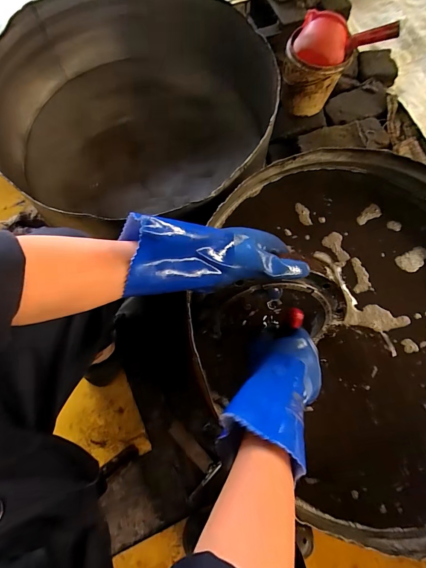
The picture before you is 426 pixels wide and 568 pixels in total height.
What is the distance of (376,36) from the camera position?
2.467ft

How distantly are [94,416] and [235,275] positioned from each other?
603 millimetres

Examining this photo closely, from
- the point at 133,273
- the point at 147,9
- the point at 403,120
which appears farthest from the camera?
the point at 403,120

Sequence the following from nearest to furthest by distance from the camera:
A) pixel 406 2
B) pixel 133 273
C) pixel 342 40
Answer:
pixel 133 273, pixel 342 40, pixel 406 2

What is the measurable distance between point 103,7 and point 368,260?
835mm

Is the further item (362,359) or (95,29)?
(95,29)

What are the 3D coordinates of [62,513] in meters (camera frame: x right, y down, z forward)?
(-0.133, 0.202, 0.285)

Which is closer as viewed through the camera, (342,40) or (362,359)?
(362,359)

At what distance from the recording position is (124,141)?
78.7cm

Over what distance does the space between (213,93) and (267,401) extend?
804mm

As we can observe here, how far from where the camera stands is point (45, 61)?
0.741 meters

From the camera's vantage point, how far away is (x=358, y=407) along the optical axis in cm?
49.4

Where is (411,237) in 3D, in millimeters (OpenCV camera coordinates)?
(360, -86, 566)

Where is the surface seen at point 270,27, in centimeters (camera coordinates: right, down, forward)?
(19.0, -84.0, 98.9)

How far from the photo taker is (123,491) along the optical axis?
736 millimetres

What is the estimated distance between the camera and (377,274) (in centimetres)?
55.1

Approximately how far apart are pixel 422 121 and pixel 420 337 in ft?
2.834

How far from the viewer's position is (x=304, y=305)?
0.537 meters

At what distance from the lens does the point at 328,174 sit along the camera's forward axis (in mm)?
598

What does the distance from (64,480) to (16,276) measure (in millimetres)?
201

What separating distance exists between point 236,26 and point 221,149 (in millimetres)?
255

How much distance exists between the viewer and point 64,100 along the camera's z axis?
799 mm

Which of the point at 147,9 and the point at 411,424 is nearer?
the point at 411,424
